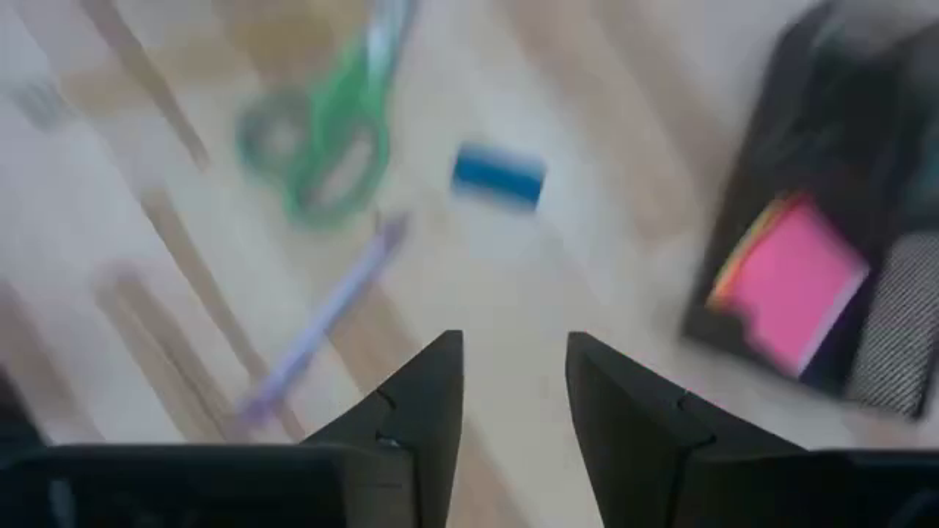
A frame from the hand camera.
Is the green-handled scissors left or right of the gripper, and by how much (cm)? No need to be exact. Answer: Left 9 cm.
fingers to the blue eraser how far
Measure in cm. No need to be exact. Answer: 17 cm.
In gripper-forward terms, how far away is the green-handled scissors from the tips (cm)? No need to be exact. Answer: 17 cm.
